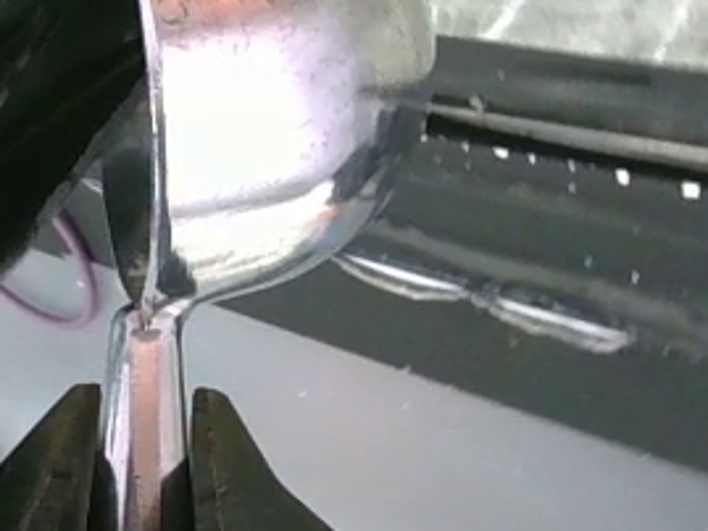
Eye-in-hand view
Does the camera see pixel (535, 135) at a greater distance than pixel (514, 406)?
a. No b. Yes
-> a.
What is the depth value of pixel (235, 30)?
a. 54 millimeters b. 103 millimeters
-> b.
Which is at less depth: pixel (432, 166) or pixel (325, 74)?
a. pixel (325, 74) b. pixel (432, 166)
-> a.
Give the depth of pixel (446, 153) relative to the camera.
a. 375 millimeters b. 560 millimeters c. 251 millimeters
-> a.
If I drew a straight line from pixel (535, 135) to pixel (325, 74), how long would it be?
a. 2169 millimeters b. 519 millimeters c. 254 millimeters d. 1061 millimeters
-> c.
